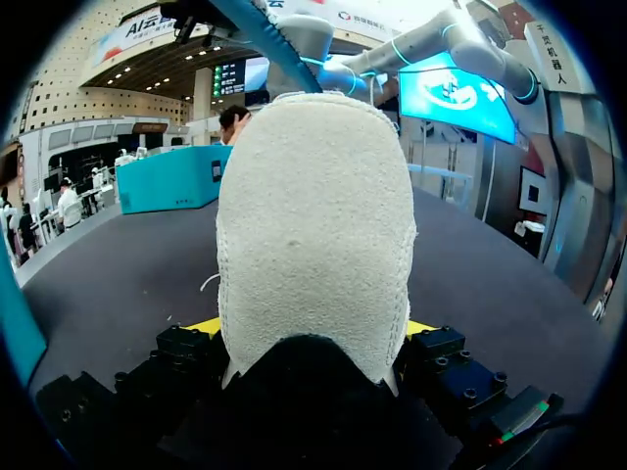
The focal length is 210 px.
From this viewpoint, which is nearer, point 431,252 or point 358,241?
point 358,241

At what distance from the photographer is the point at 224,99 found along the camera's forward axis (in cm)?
513.5

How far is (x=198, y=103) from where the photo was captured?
5017 millimetres

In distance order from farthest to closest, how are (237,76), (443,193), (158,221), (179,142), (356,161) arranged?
(179,142), (237,76), (443,193), (158,221), (356,161)

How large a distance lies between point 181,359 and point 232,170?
2.68 inches

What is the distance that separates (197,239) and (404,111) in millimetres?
1540

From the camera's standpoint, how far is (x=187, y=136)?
5589mm

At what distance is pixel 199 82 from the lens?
4.63 m

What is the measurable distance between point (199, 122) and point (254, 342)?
7639 millimetres

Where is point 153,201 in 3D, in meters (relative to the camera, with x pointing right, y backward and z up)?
(-0.392, -0.398, 0.096)

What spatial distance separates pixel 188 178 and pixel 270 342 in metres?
0.44

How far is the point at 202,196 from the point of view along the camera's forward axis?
413 millimetres

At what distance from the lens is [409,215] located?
0.197 ft

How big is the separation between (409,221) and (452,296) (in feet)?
0.48

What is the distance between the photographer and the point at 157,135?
15.285ft

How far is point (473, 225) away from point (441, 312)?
1.029 ft

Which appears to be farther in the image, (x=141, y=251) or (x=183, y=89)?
(x=183, y=89)

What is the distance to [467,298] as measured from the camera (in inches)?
5.85

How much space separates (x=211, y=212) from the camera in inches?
14.87

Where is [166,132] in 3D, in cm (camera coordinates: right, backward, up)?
(-483.4, -493.2, 356.2)

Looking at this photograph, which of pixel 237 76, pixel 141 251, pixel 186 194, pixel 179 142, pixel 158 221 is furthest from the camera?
pixel 179 142

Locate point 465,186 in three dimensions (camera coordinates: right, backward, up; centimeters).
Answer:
(196.5, -204.6, 68.1)

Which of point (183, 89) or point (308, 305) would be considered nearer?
point (308, 305)
